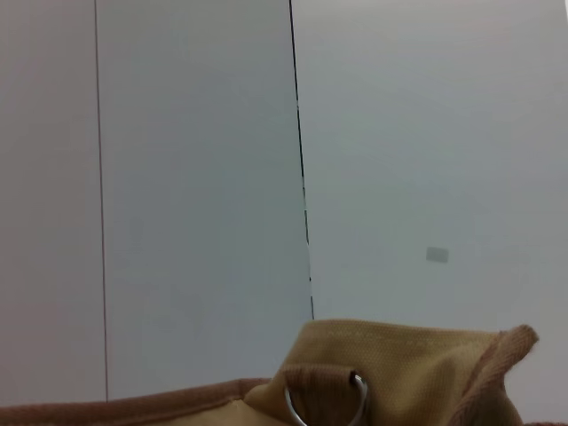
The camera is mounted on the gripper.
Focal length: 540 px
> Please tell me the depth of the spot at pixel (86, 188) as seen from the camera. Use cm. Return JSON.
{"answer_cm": 51.3}
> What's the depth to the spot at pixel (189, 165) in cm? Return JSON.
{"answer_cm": 63.4}
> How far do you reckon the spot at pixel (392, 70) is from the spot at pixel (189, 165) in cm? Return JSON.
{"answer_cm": 35.8}
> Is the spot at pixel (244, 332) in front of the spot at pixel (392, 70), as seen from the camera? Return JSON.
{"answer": true}
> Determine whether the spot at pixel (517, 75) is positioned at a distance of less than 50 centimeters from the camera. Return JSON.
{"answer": false}
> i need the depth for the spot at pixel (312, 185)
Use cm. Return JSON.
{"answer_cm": 83.7}
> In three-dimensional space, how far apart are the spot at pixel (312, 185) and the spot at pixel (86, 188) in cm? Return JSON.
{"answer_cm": 40.0}
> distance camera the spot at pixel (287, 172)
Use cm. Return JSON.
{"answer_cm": 81.3}
